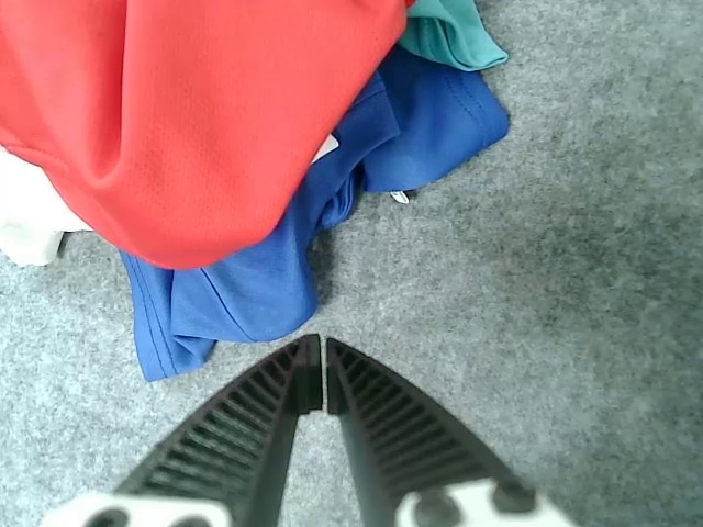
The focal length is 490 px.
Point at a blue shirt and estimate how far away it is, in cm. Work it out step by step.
Location: (274, 265)
Opposite edges: (136, 345), (485, 84)
Apparent span = √((485 − 136)² + (345 − 84)²) = 436 px
Actual span ≈ 21.7 cm
Depth = focal length × actual span ÷ apparent span = 490 × 21.7 ÷ 436 = 24.4 cm
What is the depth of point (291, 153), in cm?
14.0
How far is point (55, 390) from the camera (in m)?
0.279
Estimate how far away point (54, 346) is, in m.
0.281
